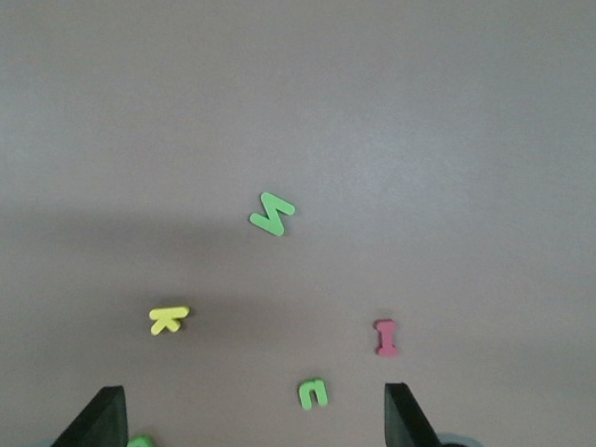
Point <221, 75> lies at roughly 37.3 centimetres from the camera.
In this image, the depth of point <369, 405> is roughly 39.2 centimetres.
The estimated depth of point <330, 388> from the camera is 39.0 centimetres.
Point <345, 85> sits 37.6 centimetres from the camera.
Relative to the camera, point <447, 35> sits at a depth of 37.5 centimetres.
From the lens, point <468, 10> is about 37.4 centimetres away.
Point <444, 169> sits 38.2 centimetres from the camera.
